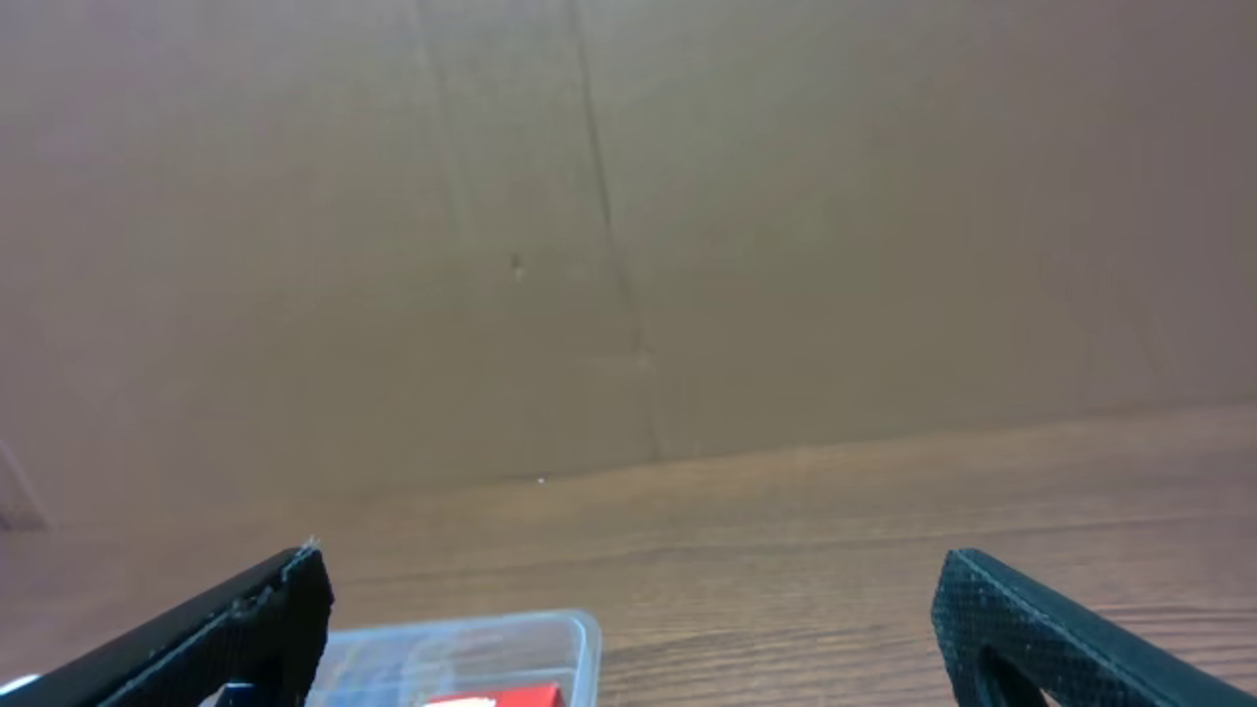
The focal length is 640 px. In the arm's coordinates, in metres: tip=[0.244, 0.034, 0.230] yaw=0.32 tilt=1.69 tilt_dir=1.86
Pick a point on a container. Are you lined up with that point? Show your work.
Container: at (389, 666)
Spot straight below the gripper: below the image
Gap right in the image ~ -0.156 m
Gap up in the image ~ 0.187 m
Image right, in the arm's axes = (cos(yaw), sin(yaw)) = (cos(0.32), sin(0.32)) = (0.949, 0.315)
Image up, in the arm's axes = (-sin(yaw), cos(yaw)) = (-0.315, 0.949)
Move = gap right * image right + gap up * image up = -0.156 * (0.949, 0.315) + 0.187 * (-0.315, 0.949) = (-0.207, 0.128) m
Target = tip + move = (0.244, 0.034) + (-0.207, 0.128) = (0.037, 0.162) m
Length of the move = sqrt((-0.207)**2 + 0.128**2) = 0.243 m
Lined up (within 0.02 m)? 0.243 >= 0.02, so no
